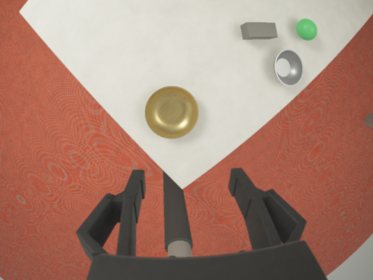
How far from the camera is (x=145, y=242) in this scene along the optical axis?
4.811ft

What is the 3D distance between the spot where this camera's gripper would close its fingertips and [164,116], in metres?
0.263

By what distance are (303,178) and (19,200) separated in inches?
98.03

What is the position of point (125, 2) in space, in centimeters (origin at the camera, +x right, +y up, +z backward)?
(-12.2, 29.8, -33.1)

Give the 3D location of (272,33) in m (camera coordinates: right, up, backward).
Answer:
(0.196, 0.229, -0.357)

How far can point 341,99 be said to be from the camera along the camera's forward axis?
126.0 cm

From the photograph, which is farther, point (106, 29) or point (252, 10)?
point (252, 10)

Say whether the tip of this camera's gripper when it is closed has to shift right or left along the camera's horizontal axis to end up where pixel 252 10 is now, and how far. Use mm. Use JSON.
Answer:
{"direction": "right", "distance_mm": 161}

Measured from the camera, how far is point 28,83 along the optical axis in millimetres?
932

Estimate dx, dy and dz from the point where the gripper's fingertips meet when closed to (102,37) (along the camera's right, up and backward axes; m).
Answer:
(-0.176, 0.260, -0.169)

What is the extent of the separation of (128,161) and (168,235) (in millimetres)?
732

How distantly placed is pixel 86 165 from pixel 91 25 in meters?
1.052

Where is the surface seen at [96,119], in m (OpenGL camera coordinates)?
(-0.542, 0.127, -1.085)

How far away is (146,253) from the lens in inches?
59.70

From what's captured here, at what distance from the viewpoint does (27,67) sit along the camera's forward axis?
2.944 feet

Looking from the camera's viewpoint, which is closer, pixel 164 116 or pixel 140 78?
pixel 140 78

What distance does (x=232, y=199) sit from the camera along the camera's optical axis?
140.8cm

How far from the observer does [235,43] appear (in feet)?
1.283

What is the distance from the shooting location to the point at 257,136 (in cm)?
125.8

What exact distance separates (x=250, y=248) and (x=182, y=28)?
1.957 m

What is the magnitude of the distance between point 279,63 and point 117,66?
1.238ft

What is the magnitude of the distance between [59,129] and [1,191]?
102.8cm

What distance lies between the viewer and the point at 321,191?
155.0 cm
